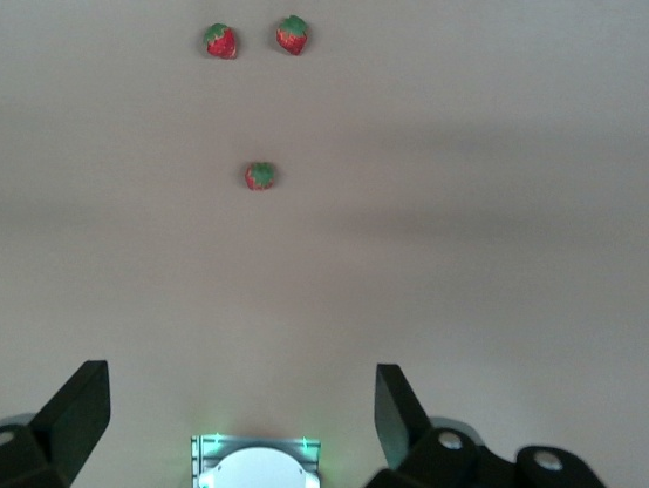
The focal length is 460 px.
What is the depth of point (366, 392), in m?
0.648
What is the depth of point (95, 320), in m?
0.600
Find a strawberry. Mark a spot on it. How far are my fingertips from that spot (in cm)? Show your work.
Where the fingertips would meet: at (247, 373), depth ≈ 16.4 cm
Strawberry: at (218, 36), depth ≈ 44.4 cm
Ahead = object depth − fingertip depth = 44.4 − 16.4 = 28.0 cm
Right of the fingertips ≈ -4.7 cm
Down from the fingertips ≈ -22.8 cm
Distance = √(ahead² + right² + down²) = √(28.0² + (-4.7)² + (-22.8)²) = 36.4 cm
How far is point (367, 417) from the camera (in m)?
0.667
